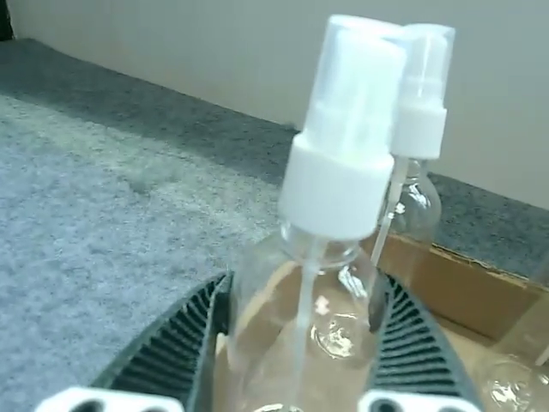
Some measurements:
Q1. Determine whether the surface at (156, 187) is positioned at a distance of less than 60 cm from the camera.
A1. Yes.

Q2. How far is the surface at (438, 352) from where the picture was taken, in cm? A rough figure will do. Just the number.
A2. 9

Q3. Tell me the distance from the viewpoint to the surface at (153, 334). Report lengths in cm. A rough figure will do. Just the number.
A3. 9

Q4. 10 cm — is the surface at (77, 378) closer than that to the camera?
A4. No.

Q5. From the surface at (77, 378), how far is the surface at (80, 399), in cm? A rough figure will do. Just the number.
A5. 12

